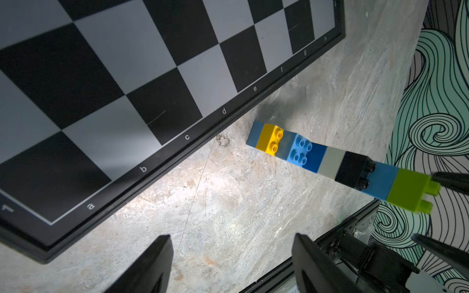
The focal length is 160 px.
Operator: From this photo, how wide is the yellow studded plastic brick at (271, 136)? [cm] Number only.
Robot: 2.4
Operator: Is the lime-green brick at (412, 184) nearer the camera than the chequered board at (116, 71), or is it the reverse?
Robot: chequered board
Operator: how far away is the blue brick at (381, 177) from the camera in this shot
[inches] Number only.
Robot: 6.7
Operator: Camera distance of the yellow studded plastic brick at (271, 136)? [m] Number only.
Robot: 0.193
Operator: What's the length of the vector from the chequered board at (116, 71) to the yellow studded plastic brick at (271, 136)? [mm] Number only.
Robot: 152
